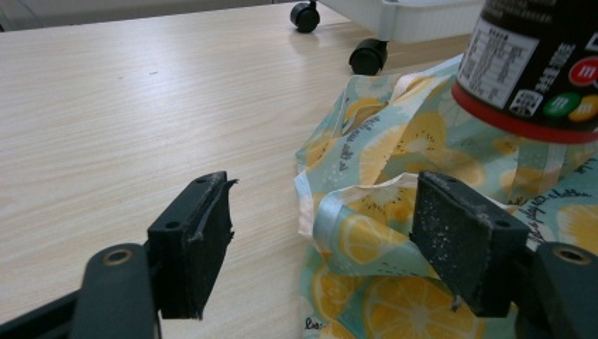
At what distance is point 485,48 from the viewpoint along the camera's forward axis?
0.12 metres

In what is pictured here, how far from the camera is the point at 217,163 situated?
223mm

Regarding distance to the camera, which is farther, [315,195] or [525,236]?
[315,195]

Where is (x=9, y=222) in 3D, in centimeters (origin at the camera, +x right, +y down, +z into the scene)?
(-16.9, 3.1, 17.7)

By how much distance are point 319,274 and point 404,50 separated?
13.87 inches

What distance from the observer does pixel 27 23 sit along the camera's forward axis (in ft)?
4.22

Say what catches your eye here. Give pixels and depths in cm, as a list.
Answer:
- bag [381, 149]: 14.7 cm

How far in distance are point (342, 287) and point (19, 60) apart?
16.68 inches

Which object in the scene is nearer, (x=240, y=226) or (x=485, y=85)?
(x=485, y=85)

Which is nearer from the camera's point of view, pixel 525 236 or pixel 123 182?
pixel 525 236

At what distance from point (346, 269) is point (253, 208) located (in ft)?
0.27

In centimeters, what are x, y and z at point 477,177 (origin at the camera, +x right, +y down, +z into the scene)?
(7.6, 0.3, 12.9)

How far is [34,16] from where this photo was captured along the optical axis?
1.28 m

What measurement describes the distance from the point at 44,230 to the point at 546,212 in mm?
250

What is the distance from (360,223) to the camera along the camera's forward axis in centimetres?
12.0

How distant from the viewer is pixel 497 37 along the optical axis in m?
0.11

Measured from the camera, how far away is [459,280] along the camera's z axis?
77 millimetres

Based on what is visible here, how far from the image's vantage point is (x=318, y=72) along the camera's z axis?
0.34 meters
